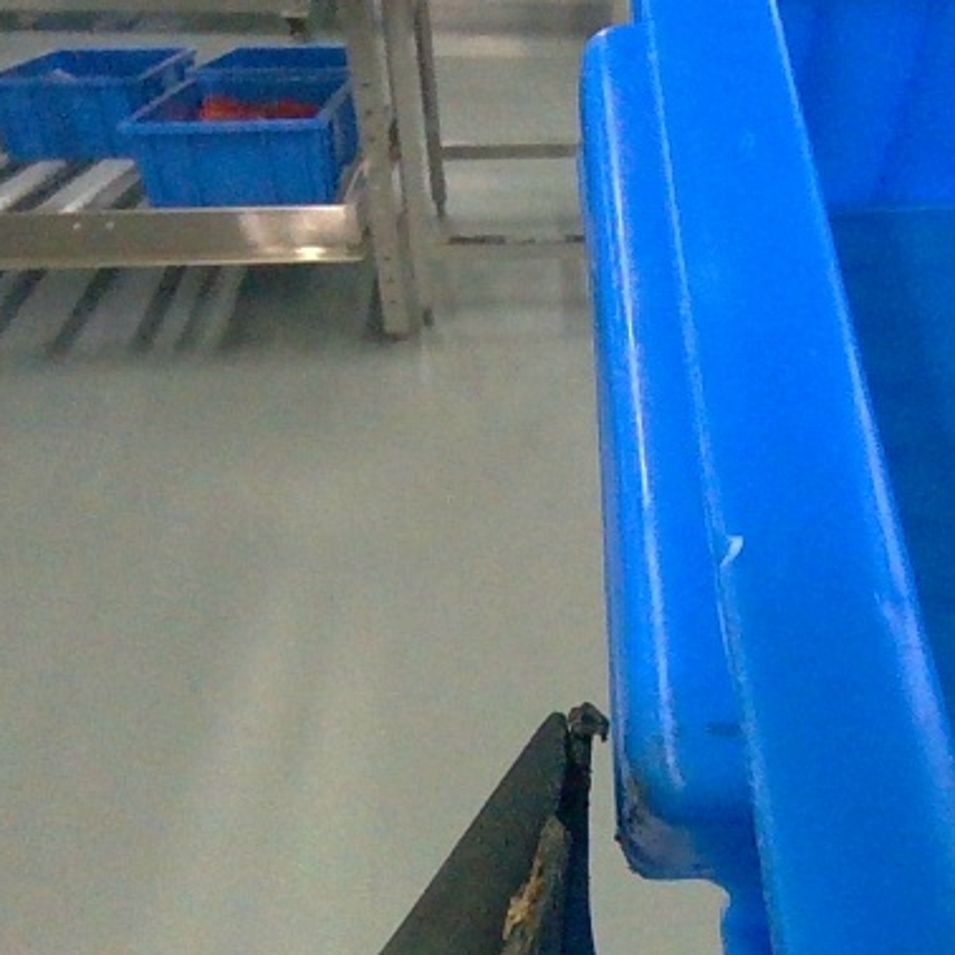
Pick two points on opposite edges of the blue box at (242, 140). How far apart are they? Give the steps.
Real span ≈ 36.2 cm
Opposite edges: (133, 144), (355, 137)
Span in pixels = √((355 - 133)² + (144 - 137)²) = 222 px
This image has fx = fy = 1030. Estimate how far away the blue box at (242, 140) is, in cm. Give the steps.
Distance from the camera = focal length · real span / span in pixels = 1030 · 36.2 / 222 = 168.0 cm
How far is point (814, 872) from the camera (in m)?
0.07
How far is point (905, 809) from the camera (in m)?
0.08
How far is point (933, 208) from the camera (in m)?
0.31
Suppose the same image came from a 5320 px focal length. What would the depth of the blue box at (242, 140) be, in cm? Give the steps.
Distance from the camera = focal length · real span / span in pixels = 5320 · 36.2 / 222 = 867.5 cm
